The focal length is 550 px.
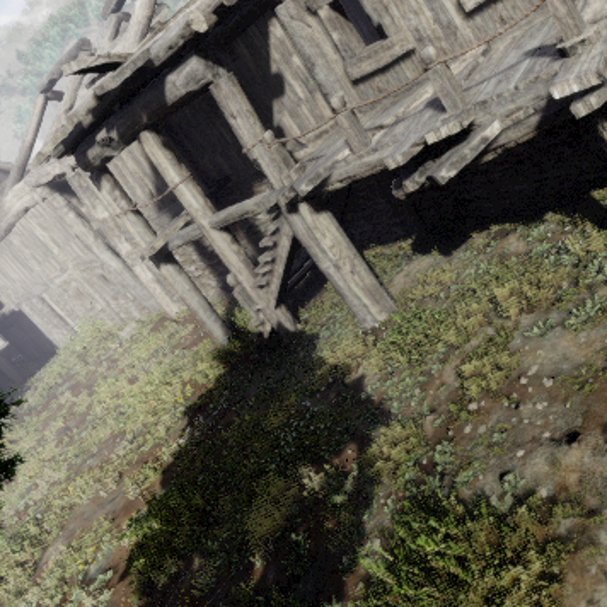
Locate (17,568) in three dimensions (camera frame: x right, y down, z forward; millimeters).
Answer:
(-5105, 4800, 11359)

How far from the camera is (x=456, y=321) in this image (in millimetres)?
7607

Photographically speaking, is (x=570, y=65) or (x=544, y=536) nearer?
(x=544, y=536)

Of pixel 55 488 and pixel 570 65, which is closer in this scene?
pixel 570 65

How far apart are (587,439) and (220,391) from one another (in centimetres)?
791

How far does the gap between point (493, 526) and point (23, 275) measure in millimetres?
23317

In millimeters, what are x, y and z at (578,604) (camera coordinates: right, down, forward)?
(2075, 2244, 4008)

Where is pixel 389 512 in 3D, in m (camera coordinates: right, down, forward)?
(0.96, 2.23, 5.98)

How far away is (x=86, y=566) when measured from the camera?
32.4ft

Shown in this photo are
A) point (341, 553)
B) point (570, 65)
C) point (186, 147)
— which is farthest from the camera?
point (186, 147)

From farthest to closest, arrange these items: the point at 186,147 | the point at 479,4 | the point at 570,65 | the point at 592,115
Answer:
the point at 186,147 > the point at 479,4 > the point at 592,115 > the point at 570,65

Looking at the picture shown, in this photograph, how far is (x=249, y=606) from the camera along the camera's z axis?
6.52 m

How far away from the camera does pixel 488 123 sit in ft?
18.9

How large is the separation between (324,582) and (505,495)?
7.12 feet

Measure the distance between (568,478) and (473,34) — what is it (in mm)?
6127

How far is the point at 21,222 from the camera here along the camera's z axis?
20.7m

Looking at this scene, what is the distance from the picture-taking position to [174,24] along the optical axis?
7.59 m

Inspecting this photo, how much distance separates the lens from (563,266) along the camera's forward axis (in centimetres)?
672

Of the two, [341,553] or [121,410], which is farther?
[121,410]

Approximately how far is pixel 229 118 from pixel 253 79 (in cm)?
263

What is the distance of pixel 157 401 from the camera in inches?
521

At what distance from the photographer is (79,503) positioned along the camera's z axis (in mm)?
12225

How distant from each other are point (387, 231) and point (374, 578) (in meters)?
6.80
